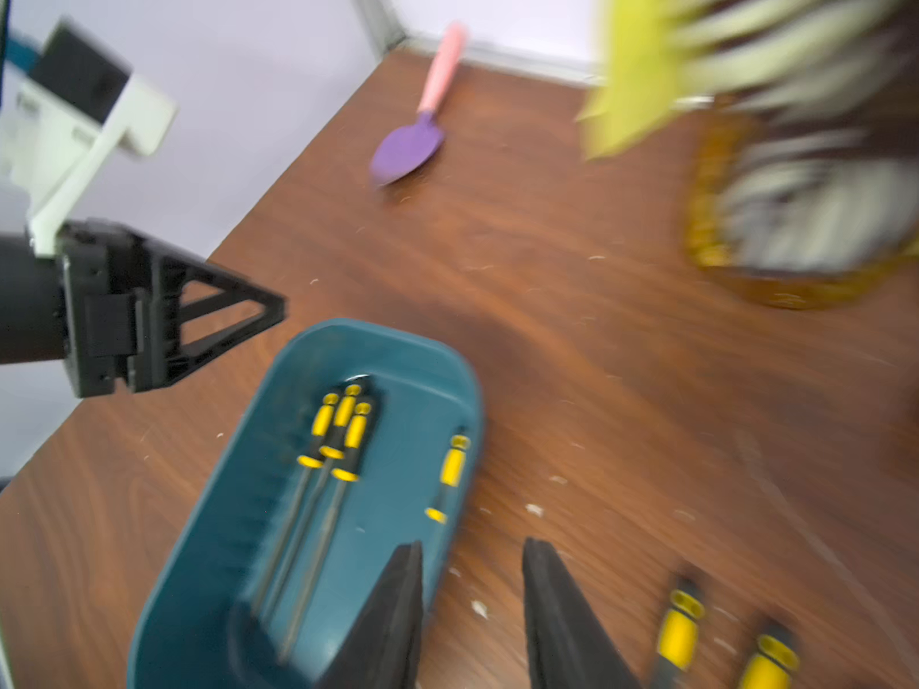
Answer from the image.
What's the left-right separation from the fingertips to the purple scoop @ (409, 147) in metres? Leave out the unit. Positive means left.
0.049
Along the approach direction, how far must the gripper still advance to reach the purple scoop @ (409, 147) in metres? Leave out the unit.
0.437
Measure how far the purple scoop @ (409, 147) sits above or below the gripper's centerline in the wrist view. Measure in metres. Leave out the unit. Count up as positive.
0.080
